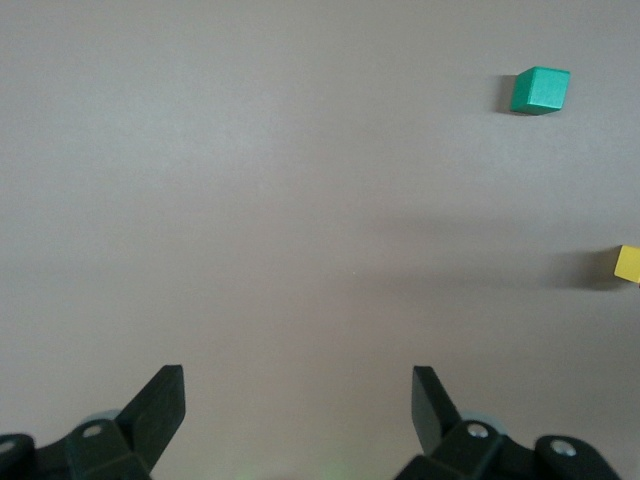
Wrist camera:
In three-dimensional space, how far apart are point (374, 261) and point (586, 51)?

Approximately 42.5 centimetres.

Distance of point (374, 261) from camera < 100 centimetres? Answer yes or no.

Yes.

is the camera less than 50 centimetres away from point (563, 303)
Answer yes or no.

No.

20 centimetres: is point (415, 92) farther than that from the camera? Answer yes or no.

Yes.

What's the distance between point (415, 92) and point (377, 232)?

Approximately 21.0 centimetres.

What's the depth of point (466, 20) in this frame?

Approximately 53.9 centimetres.

